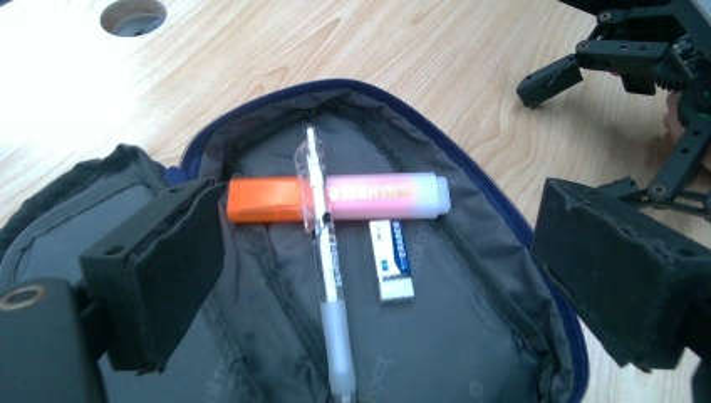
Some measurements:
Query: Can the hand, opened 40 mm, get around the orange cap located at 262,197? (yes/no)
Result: yes
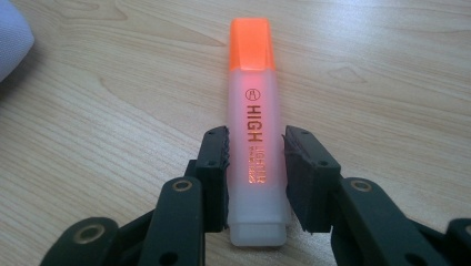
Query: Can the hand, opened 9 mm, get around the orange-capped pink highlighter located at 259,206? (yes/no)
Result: no
